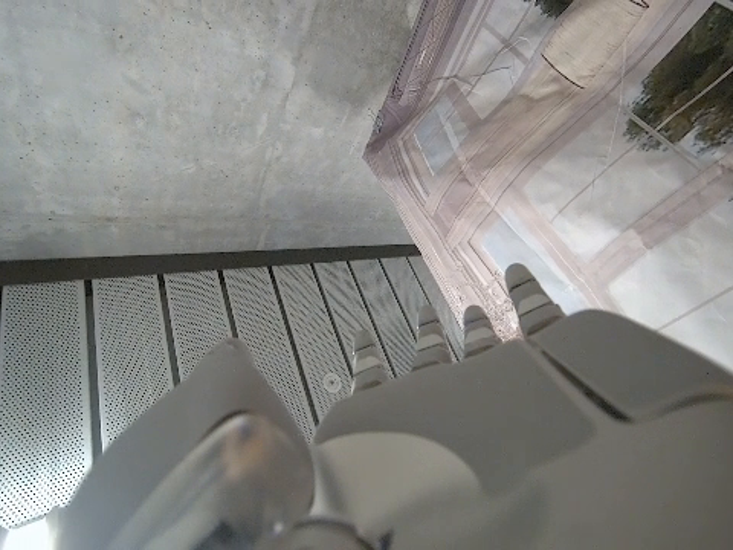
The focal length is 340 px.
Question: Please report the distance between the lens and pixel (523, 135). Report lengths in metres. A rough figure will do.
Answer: 0.58

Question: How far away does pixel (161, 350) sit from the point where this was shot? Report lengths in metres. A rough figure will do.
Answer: 1.08

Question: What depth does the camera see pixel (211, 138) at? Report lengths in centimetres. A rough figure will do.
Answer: 100

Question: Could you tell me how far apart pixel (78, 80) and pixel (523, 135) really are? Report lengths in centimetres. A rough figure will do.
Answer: 94

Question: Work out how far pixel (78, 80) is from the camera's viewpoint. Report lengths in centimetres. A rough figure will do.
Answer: 78

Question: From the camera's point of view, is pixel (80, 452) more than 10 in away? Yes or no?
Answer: yes

